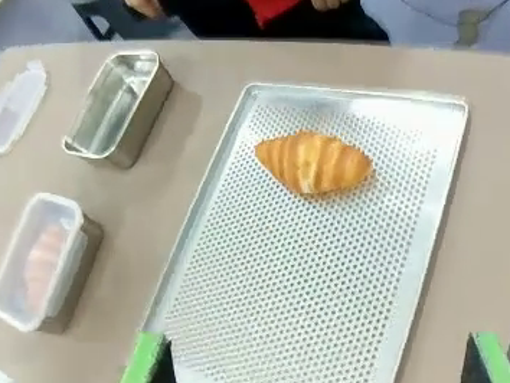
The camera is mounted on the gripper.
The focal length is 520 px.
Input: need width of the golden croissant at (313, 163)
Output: 68 millimeters
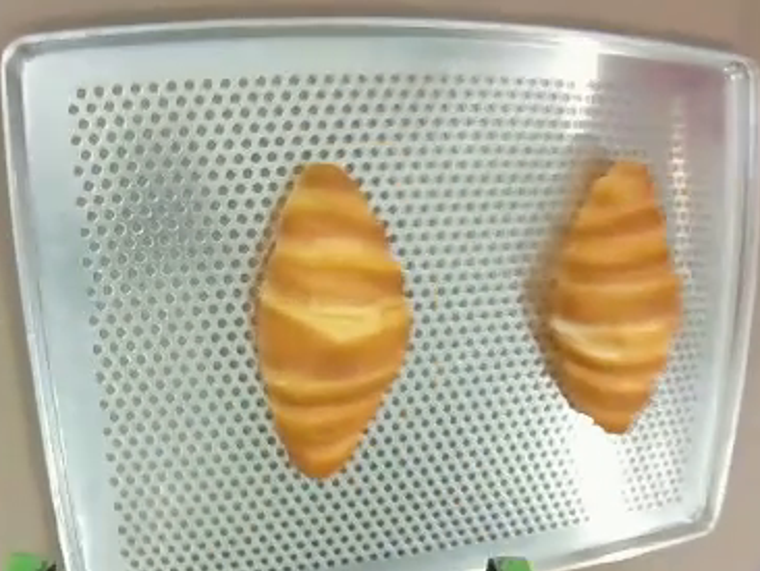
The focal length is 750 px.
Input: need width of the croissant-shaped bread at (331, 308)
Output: 70 millimeters
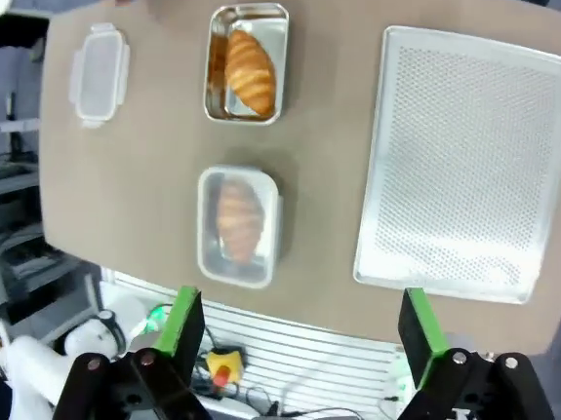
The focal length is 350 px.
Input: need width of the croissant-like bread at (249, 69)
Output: 74 millimeters
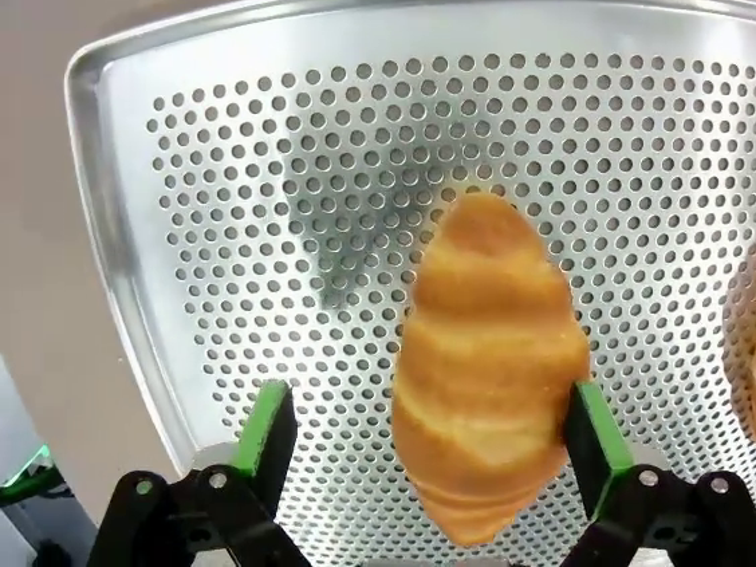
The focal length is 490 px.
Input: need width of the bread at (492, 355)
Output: 52 millimeters
